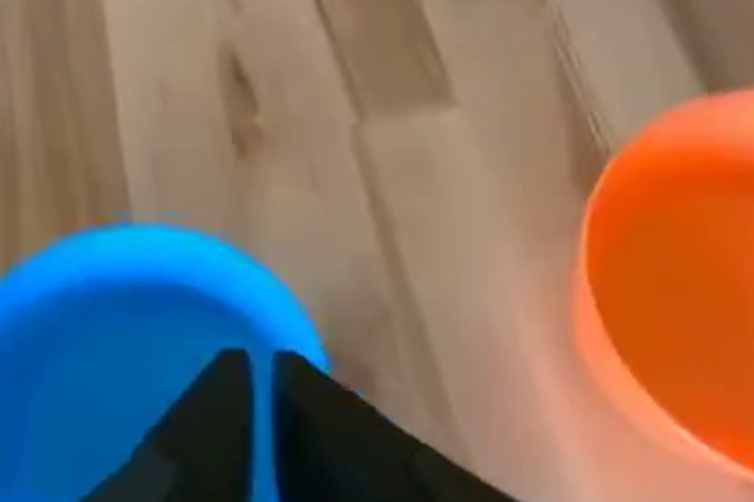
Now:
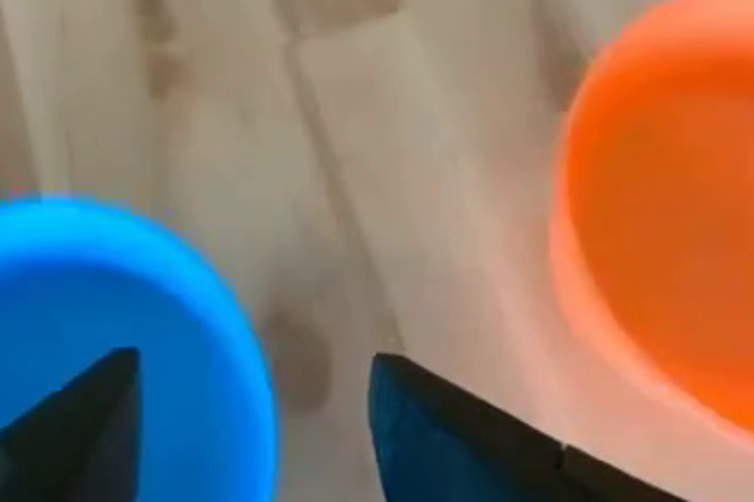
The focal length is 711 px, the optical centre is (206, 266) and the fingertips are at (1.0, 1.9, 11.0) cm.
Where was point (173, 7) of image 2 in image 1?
[260, 88]
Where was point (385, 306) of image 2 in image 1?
[427, 345]
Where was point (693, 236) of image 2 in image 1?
[697, 309]
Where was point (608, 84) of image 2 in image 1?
[626, 173]
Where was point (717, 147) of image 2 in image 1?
[720, 235]
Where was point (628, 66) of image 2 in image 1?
[644, 160]
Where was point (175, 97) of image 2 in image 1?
[257, 159]
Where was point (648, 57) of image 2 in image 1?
[661, 155]
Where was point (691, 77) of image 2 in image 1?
[698, 174]
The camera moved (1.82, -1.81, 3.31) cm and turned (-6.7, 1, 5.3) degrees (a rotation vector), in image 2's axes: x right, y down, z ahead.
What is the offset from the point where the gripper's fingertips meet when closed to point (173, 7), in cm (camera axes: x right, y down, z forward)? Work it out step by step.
Match in image 1: (260, 88)
Lens distortion: small
Corrected for the turn = (260, 88) rotated by (6.7, -1, -5.3) degrees = (228, -7)
Shift in x = 228 - 173 = 55 px
Pixels from centre = 228 - 206 = 22 px
Depth = (focal length × move right - pixels from centre × move ahead) / shift = (711 × 1.82 - 22 × 3.31) / 55 = (1294.02 - 72.82) / 55 = 1221.2 / 55 = 22.2 cm
Right of the camera = (x - centre x) × depth / focal length = (173 - 206) × 22.2 / 711 = -1.0 cm
Down from the camera = (y - centre y) × depth / focal length = (7 - 266) × 22.2 / 711 = -8.1 cm
From the fingertips = (right, down, depth) - fingertips = (-1.0, -8.1, 22.2) - (1.0, 1.9, 11.0) = (-2.0, -10.0, 11.2) cm
If I closed now, would that point be between the fingertips? no
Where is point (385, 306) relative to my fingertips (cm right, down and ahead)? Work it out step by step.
Match in image 1: (427, 345)
Lens distortion: small
Corrected for the turn = (427, 345) rotated by (6.7, -1, -5.3) degrees = (415, 242)
Shift in y = 242 - 306 = -64 px
Pixels from centre = 242 - 266 = -24 px
Depth = (focal length × move down - pixels from centre × move ahead) / shift = (711 × (-1.81) - (-24) × 3.31) / (-64) = (-1286.91 - (-79.44)) / (-64) = -1207.47 / (-64) = 18.9 cm
Right of the camera = (x - centre x) × depth / focal length = (385 - 206) × 18.9 / 711 = 4.8 cm
Down from the camera = (y - centre y) × depth / focal length = (306 - 266) × 18.9 / 711 = 1.1 cm
From the fingertips = (right, down, depth) - fingertips = (4.8, 1.1, 18.9) - (1.0, 1.9, 11.0) = (3.8, -0.8, 7.9) cm
If I closed now, would that point be between the fingertips? no
